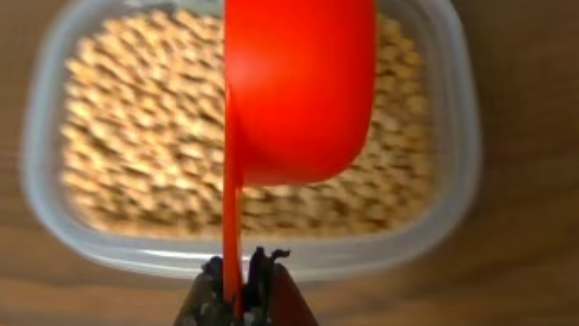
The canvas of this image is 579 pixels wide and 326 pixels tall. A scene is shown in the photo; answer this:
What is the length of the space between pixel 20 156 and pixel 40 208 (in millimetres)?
104

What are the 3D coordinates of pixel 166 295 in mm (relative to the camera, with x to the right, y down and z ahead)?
(-56, 60, 257)

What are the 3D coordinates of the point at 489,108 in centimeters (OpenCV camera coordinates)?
(9.2, -2.6, 27.3)

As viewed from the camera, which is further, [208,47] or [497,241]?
[497,241]

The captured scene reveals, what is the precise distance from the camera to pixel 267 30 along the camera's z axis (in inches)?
3.64

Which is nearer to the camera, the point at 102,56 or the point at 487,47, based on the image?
the point at 102,56

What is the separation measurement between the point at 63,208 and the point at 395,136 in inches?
5.04

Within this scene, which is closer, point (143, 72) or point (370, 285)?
point (143, 72)

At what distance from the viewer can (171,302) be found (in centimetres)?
25.6

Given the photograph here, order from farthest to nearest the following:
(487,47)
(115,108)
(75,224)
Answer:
1. (487,47)
2. (115,108)
3. (75,224)

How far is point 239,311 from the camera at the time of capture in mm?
85

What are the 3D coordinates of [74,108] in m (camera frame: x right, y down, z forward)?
(-0.085, -0.021, 0.215)

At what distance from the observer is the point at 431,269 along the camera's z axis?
0.831 ft

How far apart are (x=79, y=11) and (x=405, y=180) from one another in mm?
145

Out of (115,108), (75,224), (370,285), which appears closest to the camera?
(75,224)

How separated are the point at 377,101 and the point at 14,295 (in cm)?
18.9

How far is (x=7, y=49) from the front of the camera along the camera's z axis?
0.303 metres

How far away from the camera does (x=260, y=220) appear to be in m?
0.224

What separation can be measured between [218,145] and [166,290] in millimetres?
79

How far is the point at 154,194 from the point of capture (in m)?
0.216

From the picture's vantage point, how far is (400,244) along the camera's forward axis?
0.188 metres

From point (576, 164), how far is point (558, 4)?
3.25 inches

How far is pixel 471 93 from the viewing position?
198mm
